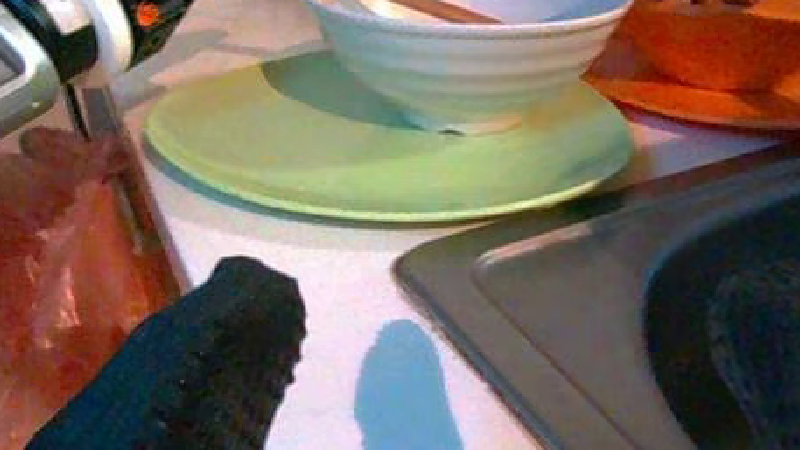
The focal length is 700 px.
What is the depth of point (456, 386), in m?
0.21
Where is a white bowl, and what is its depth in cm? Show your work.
Location: (459, 77)
Edge pixels: (331, 44), (604, 44)
Span in the image = 604 - 331 = 273 px
Real span ≈ 12.2 cm
Depth = focal length × real span / span in the image = 700 × 12.2 / 273 = 31.3 cm
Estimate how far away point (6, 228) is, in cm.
49.0
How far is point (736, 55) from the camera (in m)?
0.39
